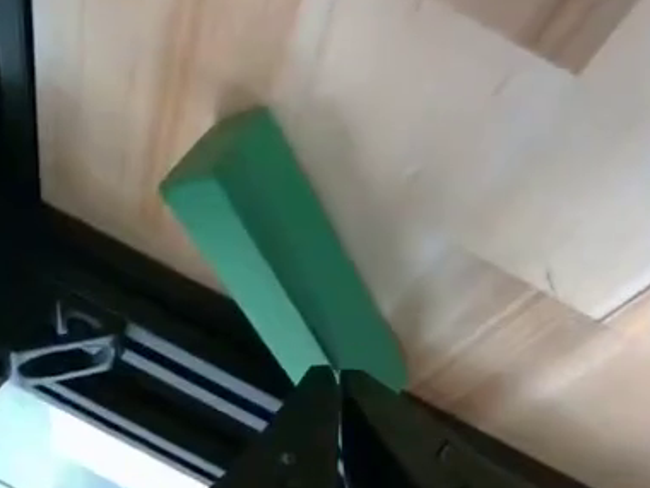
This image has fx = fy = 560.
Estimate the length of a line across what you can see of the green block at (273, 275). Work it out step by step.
Actual size ≈ 2.4 cm
Opposite edges: (235, 297), (337, 240)
Size in the image = √((337 - 235)² + (297 - 240)²) = 117 px
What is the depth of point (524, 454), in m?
0.145
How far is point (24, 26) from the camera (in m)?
0.107
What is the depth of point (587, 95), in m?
0.080
